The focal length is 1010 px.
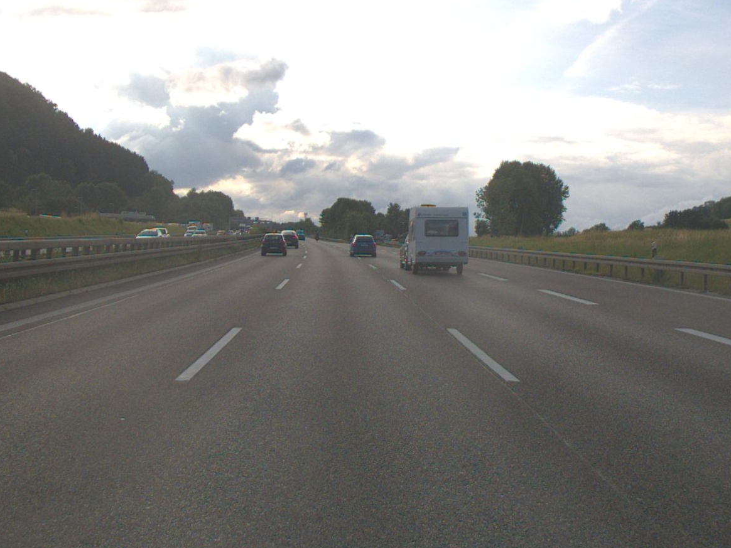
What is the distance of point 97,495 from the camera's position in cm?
587

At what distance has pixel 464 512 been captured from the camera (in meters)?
5.67

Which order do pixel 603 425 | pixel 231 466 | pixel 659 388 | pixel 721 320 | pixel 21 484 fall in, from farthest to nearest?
1. pixel 721 320
2. pixel 659 388
3. pixel 603 425
4. pixel 231 466
5. pixel 21 484

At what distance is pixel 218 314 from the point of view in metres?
19.0

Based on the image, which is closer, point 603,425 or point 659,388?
point 603,425

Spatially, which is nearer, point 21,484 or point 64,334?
point 21,484

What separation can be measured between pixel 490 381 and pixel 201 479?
4.87 metres

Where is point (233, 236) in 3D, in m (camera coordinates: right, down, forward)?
(-9.51, -2.58, 73.17)

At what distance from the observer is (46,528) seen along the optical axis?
5304 millimetres

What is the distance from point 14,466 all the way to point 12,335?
884 cm

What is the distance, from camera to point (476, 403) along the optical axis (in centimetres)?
915

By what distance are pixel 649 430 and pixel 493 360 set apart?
177 inches

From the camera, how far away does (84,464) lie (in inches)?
267

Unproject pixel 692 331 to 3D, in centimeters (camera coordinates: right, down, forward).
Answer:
(521, 87, 1616)

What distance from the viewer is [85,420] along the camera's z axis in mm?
8259

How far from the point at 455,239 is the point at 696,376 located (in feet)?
85.7

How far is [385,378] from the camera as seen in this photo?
426 inches

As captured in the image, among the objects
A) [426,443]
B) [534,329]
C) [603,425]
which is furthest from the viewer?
[534,329]

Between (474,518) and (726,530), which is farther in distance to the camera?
(474,518)

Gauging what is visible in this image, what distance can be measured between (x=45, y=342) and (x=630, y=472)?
9.71 metres

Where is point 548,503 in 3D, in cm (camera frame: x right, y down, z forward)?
(104, 124, 582)

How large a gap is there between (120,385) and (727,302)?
54.5 ft

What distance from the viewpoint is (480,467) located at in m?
6.64
